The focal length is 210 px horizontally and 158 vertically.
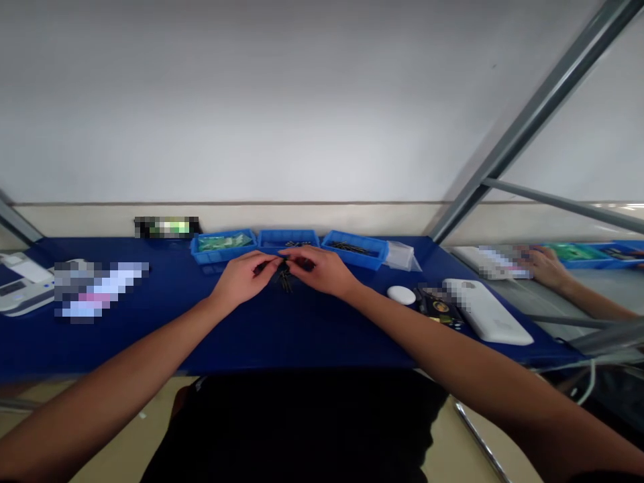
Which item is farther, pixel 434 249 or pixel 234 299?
pixel 434 249

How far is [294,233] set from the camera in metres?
0.542

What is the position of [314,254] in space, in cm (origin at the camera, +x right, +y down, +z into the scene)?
(-1.4, 3.0, 36.1)

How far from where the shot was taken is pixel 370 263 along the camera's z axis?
50.9 cm

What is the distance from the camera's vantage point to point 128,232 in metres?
0.445

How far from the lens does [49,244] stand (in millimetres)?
440

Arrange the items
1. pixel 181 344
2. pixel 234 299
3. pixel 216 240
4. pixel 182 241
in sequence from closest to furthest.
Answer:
1. pixel 181 344
2. pixel 234 299
3. pixel 216 240
4. pixel 182 241

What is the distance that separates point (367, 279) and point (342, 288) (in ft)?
0.716

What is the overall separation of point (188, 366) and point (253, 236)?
40.6 centimetres

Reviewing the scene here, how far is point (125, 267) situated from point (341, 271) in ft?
1.460

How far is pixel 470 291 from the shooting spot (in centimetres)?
45.9

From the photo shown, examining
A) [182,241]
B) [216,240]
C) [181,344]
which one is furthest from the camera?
[182,241]

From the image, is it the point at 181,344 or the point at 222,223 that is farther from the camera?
the point at 222,223

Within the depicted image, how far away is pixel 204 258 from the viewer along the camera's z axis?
0.420 meters

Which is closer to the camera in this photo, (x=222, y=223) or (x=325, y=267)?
(x=325, y=267)

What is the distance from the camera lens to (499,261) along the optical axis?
64.5 centimetres

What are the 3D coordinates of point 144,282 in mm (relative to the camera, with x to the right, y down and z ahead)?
(-403, 126, 408)

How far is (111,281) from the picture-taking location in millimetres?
347

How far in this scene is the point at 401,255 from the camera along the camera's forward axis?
1.846 ft

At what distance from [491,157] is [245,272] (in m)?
0.591

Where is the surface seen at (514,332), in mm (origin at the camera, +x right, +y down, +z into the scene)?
(296, 189, 396)

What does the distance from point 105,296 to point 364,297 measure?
490 mm

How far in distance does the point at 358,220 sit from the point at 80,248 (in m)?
0.795
